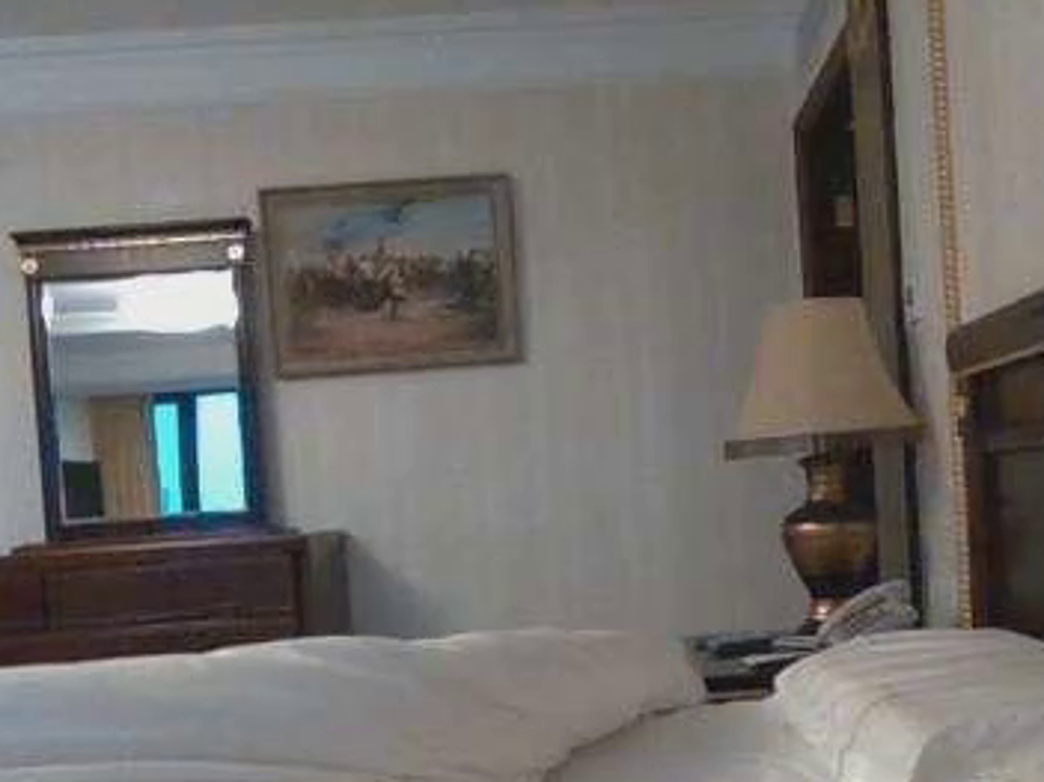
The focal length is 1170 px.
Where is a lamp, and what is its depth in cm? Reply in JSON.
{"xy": [822, 399], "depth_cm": 237.3}
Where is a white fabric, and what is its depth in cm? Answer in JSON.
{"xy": [908, 712], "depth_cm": 130.0}
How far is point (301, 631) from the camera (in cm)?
330.4
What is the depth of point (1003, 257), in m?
1.961
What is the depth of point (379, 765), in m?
1.124
